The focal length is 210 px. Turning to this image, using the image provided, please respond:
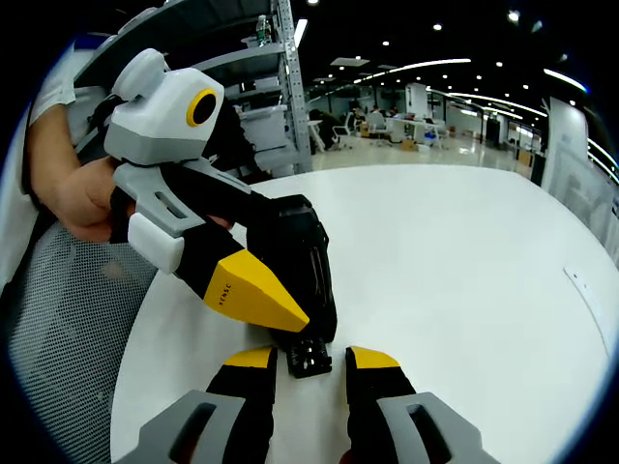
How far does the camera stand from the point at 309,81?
4.444 meters

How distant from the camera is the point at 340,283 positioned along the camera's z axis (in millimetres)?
189

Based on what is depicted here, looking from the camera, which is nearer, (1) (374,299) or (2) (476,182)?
(1) (374,299)

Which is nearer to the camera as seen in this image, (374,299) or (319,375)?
(319,375)

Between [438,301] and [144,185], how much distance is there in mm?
230

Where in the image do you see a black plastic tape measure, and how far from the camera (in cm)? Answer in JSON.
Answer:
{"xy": [309, 359], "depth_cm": 11.7}

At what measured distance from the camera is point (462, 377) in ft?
0.302

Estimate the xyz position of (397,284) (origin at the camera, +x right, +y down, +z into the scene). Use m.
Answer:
(0.079, 0.038, 0.177)

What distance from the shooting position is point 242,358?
0.289 feet

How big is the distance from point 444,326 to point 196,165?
240 millimetres

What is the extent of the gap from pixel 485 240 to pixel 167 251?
1.057 feet

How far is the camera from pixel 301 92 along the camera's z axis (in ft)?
2.330

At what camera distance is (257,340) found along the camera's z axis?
149mm

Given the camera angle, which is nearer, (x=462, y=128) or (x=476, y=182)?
(x=476, y=182)

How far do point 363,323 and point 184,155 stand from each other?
0.607ft

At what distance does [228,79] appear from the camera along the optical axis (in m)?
0.849

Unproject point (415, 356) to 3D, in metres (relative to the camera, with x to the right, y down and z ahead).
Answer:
(0.074, 0.081, 0.118)

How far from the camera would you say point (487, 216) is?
24.8cm
